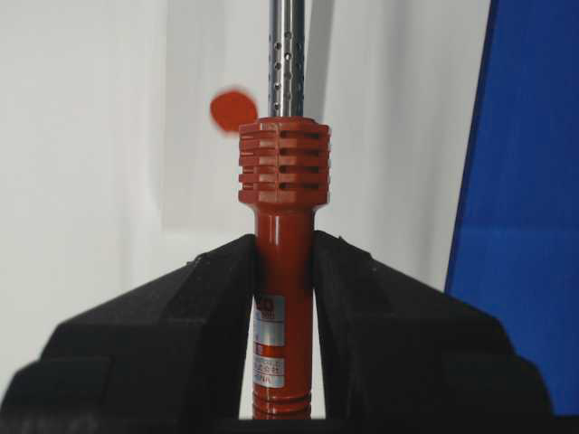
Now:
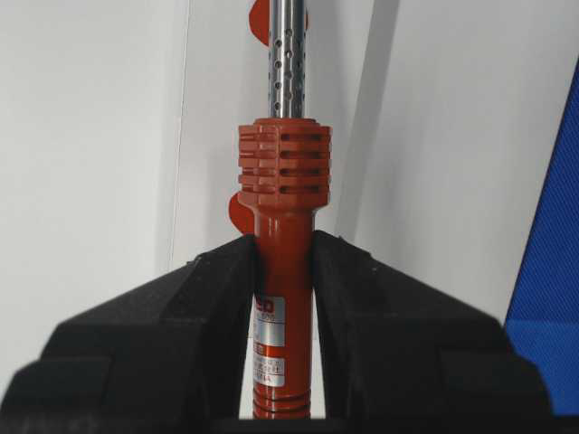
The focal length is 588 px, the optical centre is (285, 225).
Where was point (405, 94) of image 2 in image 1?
[350, 21]
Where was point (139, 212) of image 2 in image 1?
[132, 129]
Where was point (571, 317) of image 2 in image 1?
[510, 220]
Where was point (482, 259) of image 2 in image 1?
[428, 167]
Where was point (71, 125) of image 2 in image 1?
[73, 53]
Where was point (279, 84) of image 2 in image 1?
moved
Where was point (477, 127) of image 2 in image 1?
[412, 48]
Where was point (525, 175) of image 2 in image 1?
[457, 90]
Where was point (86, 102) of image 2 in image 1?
[85, 33]
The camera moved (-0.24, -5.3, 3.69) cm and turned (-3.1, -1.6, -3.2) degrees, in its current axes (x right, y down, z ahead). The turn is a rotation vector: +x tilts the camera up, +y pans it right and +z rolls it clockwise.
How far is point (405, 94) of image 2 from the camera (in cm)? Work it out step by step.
Same point in image 1: (350, 21)
Lens distortion: small
Corrected for the turn = (350, 21) rotated by (3.1, 1.6, 3.2) degrees = (381, -12)
Disparity in y = -12 − 94 = -106 px
Pixels from centre = -12 − 225 = -237 px
Depth = (focal length × move down − pixels from centre × move ahead) ÷ disparity = (588 × (-5.3) − (-237) × 3.69) ÷ (-106) = (-3116.4 − (-874.53)) ÷ (-106) = -2241.87 ÷ (-106) = 21.1 cm
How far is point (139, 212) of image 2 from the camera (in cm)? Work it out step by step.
Same point in image 1: (132, 129)
Lens distortion: small
Corrected for the turn = (132, 129) rotated by (3.1, 1.6, 3.2) degrees = (154, 89)
Disparity in y = 89 − 212 = -123 px
Pixels from centre = 89 − 225 = -136 px
Depth = (focal length × move down − pixels from centre × move ahead) ÷ disparity = (588 × (-5.3) − (-136) × 3.69) ÷ (-123) = (-3116.4 − (-501.84)) ÷ (-123) = -2614.56 ÷ (-123) = 21.3 cm
